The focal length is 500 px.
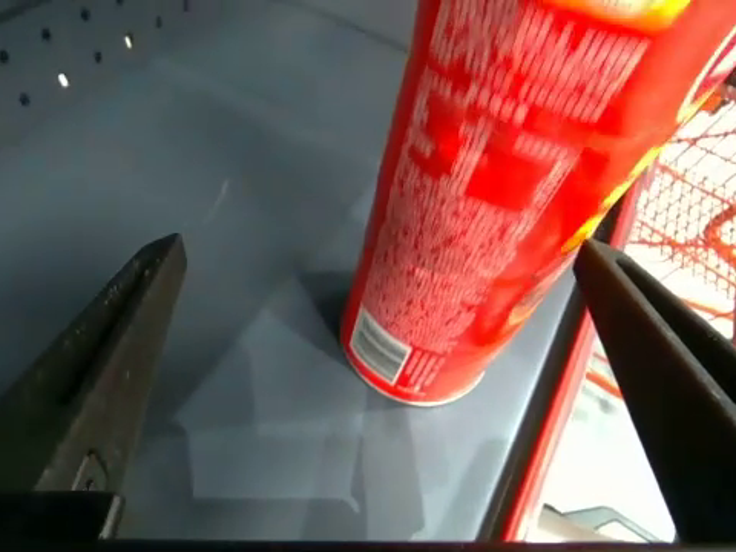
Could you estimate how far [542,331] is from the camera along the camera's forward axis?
0.793 ft

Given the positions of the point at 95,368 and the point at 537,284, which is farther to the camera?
the point at 537,284

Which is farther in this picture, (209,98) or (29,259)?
(209,98)

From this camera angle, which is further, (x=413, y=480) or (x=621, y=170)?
(x=413, y=480)

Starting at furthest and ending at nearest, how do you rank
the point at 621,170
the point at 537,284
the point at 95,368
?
the point at 537,284 → the point at 621,170 → the point at 95,368

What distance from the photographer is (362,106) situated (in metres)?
0.310

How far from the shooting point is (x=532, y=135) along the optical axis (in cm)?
10.0

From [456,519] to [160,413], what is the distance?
11.8 centimetres

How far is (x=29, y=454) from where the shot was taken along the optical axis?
0.064 m

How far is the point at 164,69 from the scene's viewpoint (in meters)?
0.293

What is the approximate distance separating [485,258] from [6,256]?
195 millimetres

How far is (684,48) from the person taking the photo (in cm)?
8.4

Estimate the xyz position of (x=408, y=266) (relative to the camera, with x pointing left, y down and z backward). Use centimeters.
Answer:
(-1.1, -0.3, -14.4)

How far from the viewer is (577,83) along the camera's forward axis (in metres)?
0.090

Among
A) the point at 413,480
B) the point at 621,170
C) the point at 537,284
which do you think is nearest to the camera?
the point at 621,170

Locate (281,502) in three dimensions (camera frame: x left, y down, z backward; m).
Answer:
(0.031, 0.080, -0.174)

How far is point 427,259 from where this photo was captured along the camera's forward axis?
0.138m

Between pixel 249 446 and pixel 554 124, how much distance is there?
0.148 meters

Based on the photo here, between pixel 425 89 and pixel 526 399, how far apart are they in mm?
157

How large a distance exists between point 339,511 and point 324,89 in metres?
0.242

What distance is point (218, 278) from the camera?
0.718 feet

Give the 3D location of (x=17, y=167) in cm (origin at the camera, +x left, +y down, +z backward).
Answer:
(17.0, -5.2, -23.2)

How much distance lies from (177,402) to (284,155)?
0.481 ft
